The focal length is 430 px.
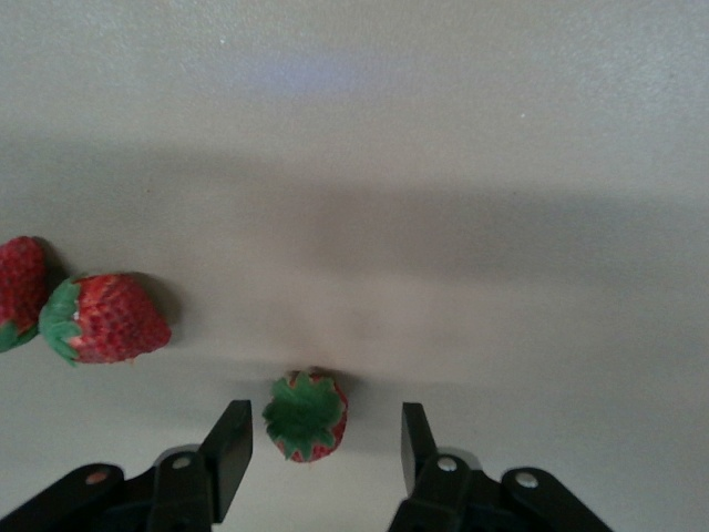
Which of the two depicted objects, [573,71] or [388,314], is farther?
[388,314]

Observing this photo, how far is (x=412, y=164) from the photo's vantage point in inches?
5.60

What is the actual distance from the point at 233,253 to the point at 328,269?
0.034 meters

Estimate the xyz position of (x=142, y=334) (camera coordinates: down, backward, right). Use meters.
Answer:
(0.023, -0.146, -0.074)

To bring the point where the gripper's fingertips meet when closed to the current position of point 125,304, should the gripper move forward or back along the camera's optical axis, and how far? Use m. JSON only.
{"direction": "back", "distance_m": 0.023}

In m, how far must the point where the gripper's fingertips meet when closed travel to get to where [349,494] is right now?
0.050

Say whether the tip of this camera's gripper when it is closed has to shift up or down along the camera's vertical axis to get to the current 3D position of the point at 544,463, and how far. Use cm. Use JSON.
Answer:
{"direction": "down", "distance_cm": 2.5}

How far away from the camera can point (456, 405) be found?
0.174m

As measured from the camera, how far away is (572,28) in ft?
0.422

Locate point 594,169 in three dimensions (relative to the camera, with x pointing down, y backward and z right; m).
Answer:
(-0.033, -0.143, 0.079)

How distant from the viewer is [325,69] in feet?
0.436

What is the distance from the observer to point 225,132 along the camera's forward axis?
0.139m

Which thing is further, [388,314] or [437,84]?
[388,314]

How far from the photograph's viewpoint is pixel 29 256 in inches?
5.79

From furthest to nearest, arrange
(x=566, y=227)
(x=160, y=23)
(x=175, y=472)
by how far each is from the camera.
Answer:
(x=566, y=227), (x=160, y=23), (x=175, y=472)

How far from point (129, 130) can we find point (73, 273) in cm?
5.8

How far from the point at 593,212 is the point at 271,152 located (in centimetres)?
11.2

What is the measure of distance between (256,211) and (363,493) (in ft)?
0.436

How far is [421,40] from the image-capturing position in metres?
0.130

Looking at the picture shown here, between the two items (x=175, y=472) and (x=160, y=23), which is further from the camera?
(x=160, y=23)

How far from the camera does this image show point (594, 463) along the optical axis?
0.184m

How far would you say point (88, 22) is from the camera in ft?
0.422

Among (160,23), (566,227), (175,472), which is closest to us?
(175,472)

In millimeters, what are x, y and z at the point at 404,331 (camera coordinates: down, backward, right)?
(24, -163, 18)

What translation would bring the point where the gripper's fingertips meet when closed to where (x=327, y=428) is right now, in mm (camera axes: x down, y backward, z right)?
(-2, 11, 0)

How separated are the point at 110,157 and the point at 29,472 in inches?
5.80

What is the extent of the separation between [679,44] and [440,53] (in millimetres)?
73
